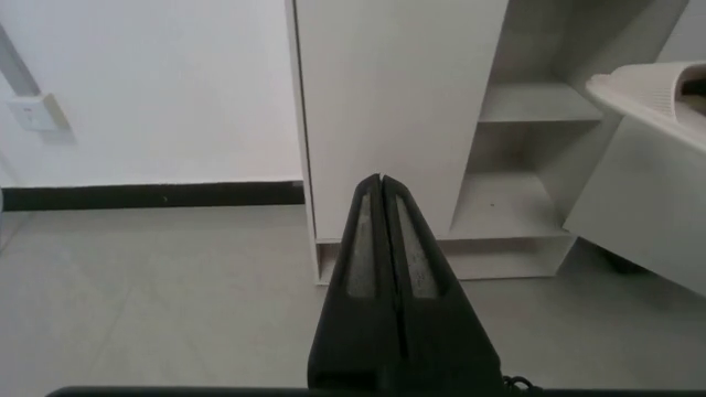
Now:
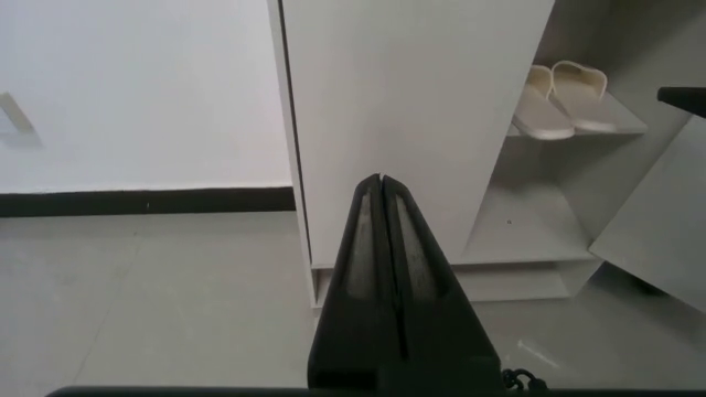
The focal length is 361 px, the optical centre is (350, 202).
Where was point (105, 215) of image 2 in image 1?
[128, 208]
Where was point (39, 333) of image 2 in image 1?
[72, 307]
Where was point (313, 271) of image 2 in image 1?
[317, 246]
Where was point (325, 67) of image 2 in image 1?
[334, 61]
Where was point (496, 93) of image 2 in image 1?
[471, 82]
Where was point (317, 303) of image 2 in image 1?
[320, 280]
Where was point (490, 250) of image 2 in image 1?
[475, 227]
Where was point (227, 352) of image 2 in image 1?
[242, 322]
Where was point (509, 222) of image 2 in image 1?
[492, 204]
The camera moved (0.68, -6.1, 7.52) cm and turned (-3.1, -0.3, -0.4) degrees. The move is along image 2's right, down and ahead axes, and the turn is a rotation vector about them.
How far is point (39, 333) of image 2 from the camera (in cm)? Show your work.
In image 1: (72, 307)
Lens distortion: small
Corrected for the turn = (72, 307) rotated by (3.1, 0.3, 0.4) degrees = (78, 284)
Shift in y = 284 − 333 = -49 px
Pixels from centre = 284 − 202 = 82 px
Depth = (focal length × move down − pixels from centre × move ahead) ÷ shift = (361 × (-6.1) − 82 × 7.52) ÷ (-49) = (-2202.1 − 616.64) ÷ (-49) = -2818.74 ÷ (-49) = 57.5 cm
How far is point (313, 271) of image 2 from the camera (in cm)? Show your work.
In image 1: (317, 246)
Lens distortion: small
Corrected for the turn = (317, 246) rotated by (3.1, 0.3, 0.4) degrees = (319, 226)
Shift in y = 226 − 271 = -45 px
Pixels from centre = 226 − 202 = 24 px
Depth = (focal length × move down − pixels from centre × move ahead) ÷ shift = (361 × (-6.1) − 24 × 7.52) ÷ (-45) = (-2202.1 − 180.48) ÷ (-45) = -2382.58 ÷ (-45) = 52.9 cm
